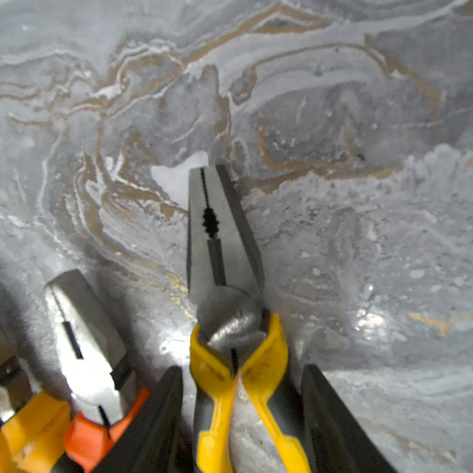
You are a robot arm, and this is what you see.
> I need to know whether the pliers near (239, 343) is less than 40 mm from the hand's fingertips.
Yes.
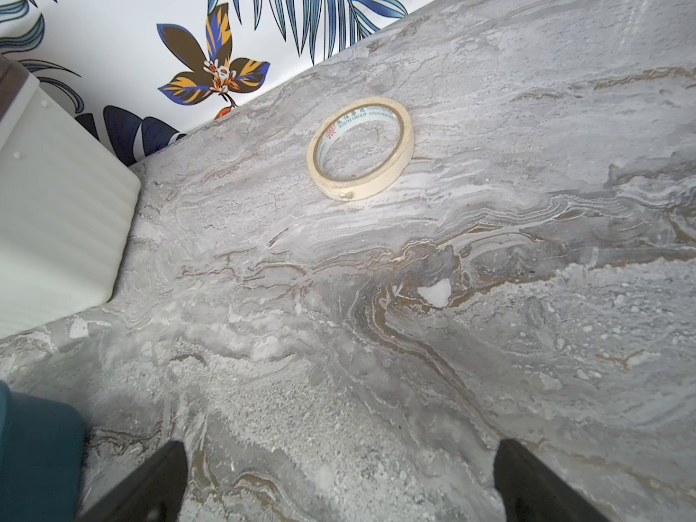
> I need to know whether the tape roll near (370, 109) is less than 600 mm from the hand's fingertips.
Yes.
